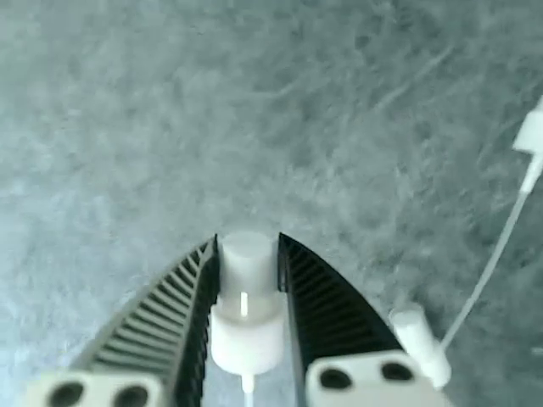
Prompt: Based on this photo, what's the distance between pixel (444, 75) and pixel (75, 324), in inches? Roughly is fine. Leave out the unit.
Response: 9

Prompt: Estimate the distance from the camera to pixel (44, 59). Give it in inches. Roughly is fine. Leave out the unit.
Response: 8

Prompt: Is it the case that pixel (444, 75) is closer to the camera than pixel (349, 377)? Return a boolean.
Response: False

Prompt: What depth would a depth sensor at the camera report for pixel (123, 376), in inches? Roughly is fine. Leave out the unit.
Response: 3

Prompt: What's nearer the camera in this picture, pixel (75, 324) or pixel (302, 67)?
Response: pixel (302, 67)

